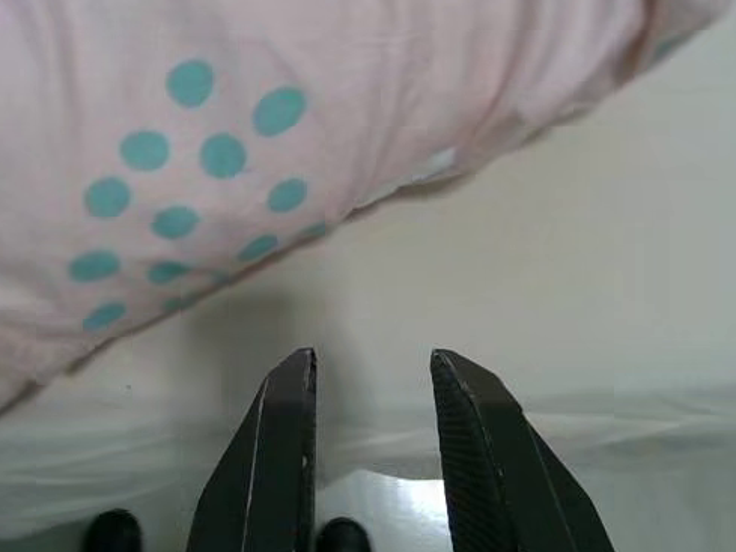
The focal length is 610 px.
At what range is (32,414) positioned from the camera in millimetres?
251

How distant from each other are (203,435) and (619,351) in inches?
7.44

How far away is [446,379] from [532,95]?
6.12 inches

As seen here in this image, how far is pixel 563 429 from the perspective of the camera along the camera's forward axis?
282mm

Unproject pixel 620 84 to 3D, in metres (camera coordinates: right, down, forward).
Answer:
(0.099, -0.075, 0.245)

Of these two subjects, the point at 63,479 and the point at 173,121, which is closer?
the point at 173,121

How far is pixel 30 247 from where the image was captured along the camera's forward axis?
18.2 cm

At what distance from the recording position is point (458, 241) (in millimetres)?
279

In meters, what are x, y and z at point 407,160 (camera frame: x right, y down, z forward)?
(0.014, -0.044, 0.228)

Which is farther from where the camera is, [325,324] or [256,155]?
[325,324]

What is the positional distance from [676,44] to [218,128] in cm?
16.5

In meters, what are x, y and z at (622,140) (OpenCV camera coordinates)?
(0.121, -0.065, 0.298)

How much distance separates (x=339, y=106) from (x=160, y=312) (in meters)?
0.11

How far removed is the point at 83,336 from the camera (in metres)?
0.22

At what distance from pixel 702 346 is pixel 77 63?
27.6 cm

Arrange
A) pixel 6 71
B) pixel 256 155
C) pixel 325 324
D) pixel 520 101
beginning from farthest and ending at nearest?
pixel 325 324
pixel 520 101
pixel 256 155
pixel 6 71

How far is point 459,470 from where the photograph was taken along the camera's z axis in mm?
93

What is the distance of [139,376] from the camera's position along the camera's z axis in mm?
255

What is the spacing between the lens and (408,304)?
27.1cm

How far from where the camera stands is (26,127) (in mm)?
170

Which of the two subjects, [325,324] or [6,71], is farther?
[325,324]

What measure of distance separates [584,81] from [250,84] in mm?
123

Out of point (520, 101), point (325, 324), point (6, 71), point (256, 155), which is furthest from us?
point (325, 324)
